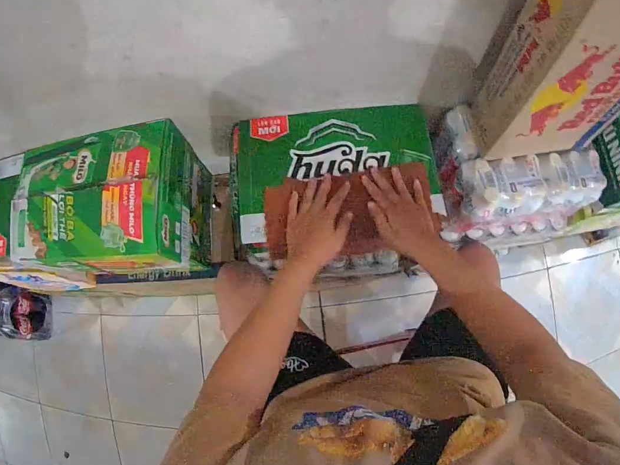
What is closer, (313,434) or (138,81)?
(313,434)

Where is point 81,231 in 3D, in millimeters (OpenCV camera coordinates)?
(-413, 8, 559)

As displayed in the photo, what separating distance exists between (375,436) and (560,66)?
45.8 centimetres

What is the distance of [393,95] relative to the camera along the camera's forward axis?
0.606m

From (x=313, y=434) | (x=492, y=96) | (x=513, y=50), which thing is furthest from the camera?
(x=492, y=96)

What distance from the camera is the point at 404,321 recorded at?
1.111m

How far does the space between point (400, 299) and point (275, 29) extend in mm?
892

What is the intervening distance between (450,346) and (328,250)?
0.239 metres

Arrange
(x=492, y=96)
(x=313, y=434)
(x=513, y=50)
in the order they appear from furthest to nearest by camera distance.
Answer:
1. (x=492, y=96)
2. (x=513, y=50)
3. (x=313, y=434)

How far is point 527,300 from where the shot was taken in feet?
3.532

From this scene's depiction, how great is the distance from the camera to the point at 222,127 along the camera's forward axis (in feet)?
2.271

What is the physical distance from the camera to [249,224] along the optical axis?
60.4cm

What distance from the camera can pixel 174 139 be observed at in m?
0.629

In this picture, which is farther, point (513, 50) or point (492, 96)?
point (492, 96)

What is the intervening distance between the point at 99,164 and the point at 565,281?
1.397 meters

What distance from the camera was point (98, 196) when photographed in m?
0.567

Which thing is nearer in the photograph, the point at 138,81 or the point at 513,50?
the point at 513,50

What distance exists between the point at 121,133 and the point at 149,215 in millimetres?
180

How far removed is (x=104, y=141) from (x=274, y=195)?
13.80 inches

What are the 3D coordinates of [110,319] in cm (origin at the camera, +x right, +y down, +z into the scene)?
(-71.6, 32.6, 113.2)

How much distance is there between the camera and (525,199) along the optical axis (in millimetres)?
581

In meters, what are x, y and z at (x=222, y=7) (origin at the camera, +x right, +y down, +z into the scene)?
(-0.120, -0.289, 0.396)

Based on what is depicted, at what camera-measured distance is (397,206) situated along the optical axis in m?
0.577
